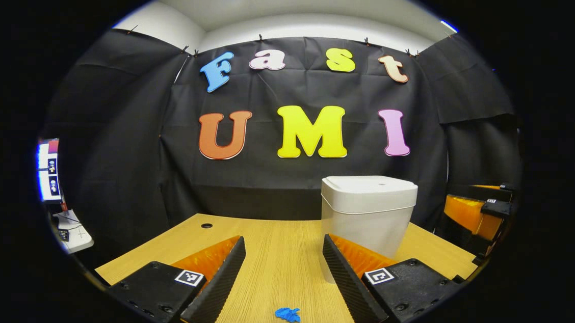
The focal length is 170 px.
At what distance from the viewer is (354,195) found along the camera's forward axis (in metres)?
0.232

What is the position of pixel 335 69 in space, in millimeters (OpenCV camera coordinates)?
(272, -607, 771)

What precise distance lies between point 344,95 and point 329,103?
120 mm

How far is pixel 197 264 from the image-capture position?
77mm

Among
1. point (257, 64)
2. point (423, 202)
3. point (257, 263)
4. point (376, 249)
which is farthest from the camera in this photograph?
point (257, 64)

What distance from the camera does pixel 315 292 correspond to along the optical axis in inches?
9.44

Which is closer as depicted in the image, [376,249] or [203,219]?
[376,249]

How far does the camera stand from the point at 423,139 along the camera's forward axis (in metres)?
0.644

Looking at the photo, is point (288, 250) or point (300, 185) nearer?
point (288, 250)

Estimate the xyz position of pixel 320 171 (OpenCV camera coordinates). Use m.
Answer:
(0.149, 0.052, 0.713)

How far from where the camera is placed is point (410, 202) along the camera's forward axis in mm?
223

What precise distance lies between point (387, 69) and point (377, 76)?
108 mm

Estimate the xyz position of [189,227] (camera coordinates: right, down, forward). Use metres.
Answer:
(-0.404, 0.302, 0.526)

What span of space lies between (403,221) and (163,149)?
103.3 cm

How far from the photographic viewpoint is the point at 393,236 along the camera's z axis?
23.0 cm

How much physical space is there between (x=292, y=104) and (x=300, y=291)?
81.9 centimetres

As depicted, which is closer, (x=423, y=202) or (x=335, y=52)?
(x=423, y=202)

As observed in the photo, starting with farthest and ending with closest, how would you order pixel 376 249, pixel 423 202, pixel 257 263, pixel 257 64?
pixel 257 64, pixel 423 202, pixel 257 263, pixel 376 249

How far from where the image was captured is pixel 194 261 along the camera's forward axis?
80 millimetres

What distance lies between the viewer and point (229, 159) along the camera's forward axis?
729 mm

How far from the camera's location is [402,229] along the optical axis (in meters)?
0.228

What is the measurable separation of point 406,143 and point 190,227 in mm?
1131

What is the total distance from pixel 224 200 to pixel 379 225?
671 mm
